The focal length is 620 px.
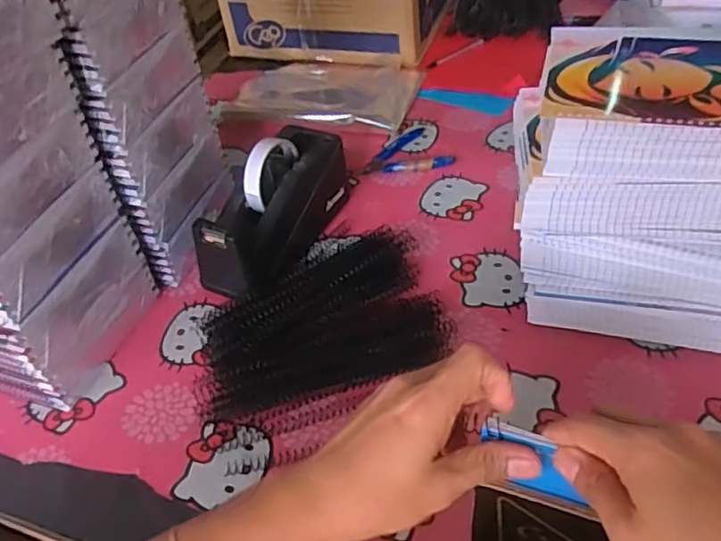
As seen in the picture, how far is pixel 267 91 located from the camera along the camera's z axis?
3.501 feet

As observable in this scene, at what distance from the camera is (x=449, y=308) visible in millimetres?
617

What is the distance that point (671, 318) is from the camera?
540mm

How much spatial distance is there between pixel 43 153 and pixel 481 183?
0.48 metres

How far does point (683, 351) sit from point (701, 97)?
0.23 m

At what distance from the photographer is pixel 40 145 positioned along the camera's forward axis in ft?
1.63

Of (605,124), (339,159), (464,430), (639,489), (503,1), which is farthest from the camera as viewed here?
(503,1)

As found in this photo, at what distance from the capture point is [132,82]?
22.45 inches

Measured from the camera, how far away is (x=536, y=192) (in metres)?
0.49

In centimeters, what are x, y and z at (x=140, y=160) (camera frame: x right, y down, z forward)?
(-21.1, -10.5, 59.4)

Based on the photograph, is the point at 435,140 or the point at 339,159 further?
the point at 435,140

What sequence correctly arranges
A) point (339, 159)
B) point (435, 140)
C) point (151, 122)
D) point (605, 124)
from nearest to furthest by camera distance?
point (605, 124)
point (151, 122)
point (339, 159)
point (435, 140)

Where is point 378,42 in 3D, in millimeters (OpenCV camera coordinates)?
(29, -367, 1000)

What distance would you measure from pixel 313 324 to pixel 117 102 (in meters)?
0.27

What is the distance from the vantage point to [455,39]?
1052mm

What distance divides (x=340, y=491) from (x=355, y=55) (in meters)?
0.85

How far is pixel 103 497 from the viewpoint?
20.03 inches

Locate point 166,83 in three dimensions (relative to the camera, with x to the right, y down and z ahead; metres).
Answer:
(-0.194, -0.187, 0.619)

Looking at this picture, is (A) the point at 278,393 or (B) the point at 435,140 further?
(B) the point at 435,140

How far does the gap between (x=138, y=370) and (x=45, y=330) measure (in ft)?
0.34

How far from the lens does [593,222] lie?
1.657ft

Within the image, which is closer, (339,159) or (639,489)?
(639,489)

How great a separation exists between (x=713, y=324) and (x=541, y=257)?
154 millimetres
